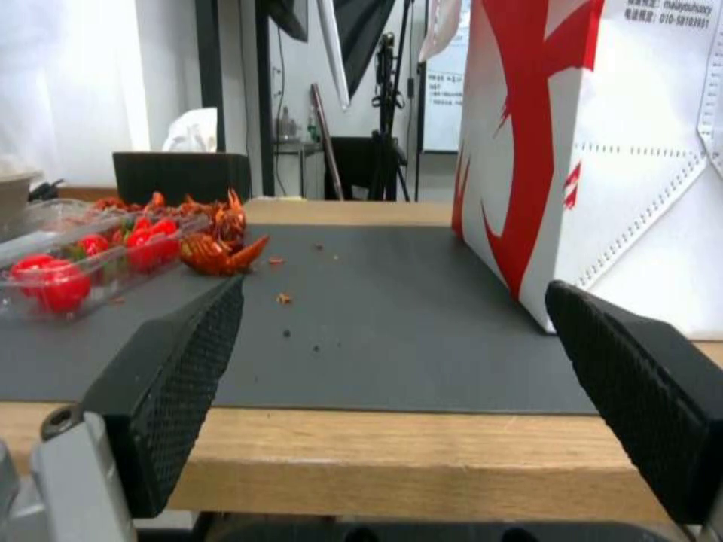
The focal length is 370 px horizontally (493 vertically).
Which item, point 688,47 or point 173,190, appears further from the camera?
point 173,190

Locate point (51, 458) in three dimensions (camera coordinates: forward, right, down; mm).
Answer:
(61, -53, 24)

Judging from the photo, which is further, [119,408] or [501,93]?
[501,93]

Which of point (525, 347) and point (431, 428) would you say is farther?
point (525, 347)

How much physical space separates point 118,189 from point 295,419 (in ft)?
2.314

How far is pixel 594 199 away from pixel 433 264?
0.177 metres

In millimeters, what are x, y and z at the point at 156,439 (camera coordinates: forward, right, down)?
(73, -42, 25)

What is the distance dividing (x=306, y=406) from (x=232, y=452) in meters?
0.040

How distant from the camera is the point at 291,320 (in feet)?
0.896

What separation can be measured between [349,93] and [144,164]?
78.4 centimetres

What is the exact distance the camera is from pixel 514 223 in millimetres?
302

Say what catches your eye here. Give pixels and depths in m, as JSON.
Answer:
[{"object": "dark mat", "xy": [376, 316], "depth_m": 0.278}, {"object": "takeout bag", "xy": [587, 151], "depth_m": 0.227}]

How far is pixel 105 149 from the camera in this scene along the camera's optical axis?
29.72 inches

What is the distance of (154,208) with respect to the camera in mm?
494

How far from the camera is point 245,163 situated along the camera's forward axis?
2.502 ft

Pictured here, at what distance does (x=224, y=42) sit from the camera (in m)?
1.029

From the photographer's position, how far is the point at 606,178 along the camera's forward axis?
0.758 ft

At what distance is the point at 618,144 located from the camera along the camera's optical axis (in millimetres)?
227
